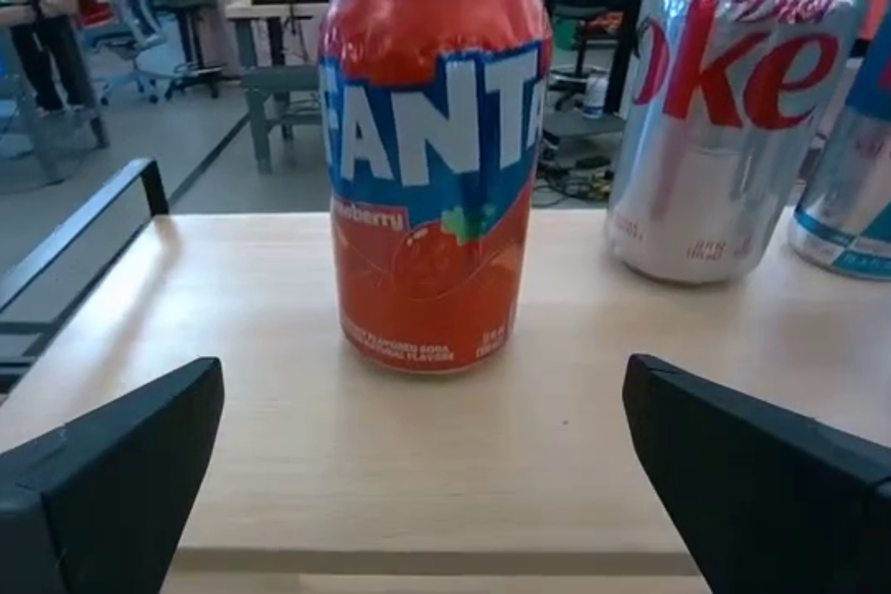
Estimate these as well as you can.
(1) In a list sorted by increasing x-coordinate, would an object exactly at the image centre come before or after the blue can at column 852, row 225?
Solution: Before
(2) To approach the blue can at column 852, row 225, should a gripper at the image's centre head right or left in the picture?
Solution: Right
